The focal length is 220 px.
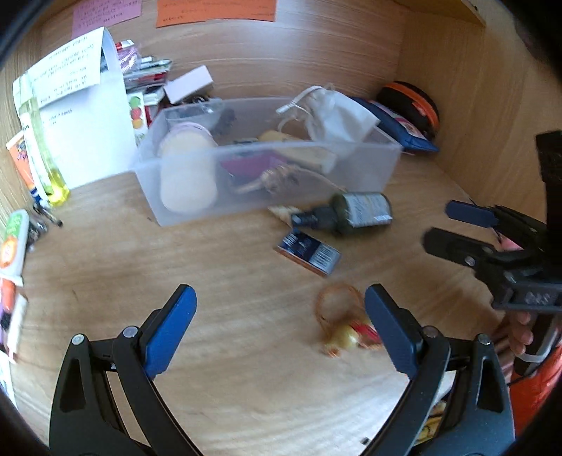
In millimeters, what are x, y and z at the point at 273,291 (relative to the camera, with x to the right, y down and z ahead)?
(-6, 47, 157)

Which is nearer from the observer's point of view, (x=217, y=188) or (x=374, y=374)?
(x=374, y=374)

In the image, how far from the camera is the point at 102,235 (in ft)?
0.56

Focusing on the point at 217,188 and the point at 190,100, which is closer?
the point at 217,188

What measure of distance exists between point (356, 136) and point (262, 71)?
0.24 meters

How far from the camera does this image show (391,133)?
32.6cm

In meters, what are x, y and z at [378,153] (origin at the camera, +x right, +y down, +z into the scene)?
(0.097, -0.074, 0.191)

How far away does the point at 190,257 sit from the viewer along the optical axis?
169mm

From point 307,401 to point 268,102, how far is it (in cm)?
32.9

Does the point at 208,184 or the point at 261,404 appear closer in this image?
the point at 261,404

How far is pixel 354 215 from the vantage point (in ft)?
0.56

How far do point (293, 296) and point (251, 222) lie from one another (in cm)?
8.3

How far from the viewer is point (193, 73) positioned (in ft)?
0.78

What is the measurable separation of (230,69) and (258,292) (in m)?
0.37

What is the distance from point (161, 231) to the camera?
7.25 inches

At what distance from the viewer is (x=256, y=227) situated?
199mm

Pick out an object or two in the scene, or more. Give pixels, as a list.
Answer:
- clear bin (267,182)
- cord (342,326)

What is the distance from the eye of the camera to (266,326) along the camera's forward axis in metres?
0.14
